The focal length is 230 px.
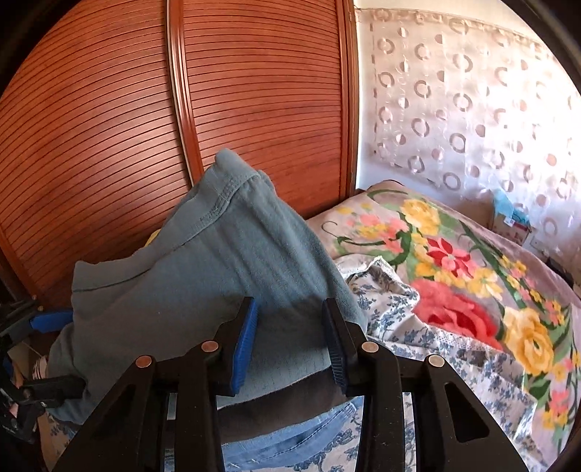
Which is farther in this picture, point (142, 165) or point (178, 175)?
point (178, 175)

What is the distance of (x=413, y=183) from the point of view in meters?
1.649

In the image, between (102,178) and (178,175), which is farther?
(178,175)

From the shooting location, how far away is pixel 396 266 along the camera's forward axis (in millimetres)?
647

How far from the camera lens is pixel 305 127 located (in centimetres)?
84.0

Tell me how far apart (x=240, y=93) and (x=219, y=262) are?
27.07 inches

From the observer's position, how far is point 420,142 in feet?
4.721

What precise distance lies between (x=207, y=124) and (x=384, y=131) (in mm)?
1580

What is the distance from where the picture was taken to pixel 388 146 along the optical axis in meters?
1.689

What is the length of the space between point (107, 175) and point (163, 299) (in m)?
0.625

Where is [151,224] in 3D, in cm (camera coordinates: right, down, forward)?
(-46.0, -4.2, 65.0)

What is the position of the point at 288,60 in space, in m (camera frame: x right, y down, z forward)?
(-0.007, -0.646, 0.645)

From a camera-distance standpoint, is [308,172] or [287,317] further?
[308,172]

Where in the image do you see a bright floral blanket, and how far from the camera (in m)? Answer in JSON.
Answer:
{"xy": [456, 272], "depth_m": 0.608}

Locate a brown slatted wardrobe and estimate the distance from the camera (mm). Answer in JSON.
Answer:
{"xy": [145, 126], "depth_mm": 505}

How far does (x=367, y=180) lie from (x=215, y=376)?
218.1 centimetres

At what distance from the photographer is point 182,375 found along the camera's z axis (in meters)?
0.055

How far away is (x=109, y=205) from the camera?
523mm

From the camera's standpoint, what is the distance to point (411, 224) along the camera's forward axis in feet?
2.657
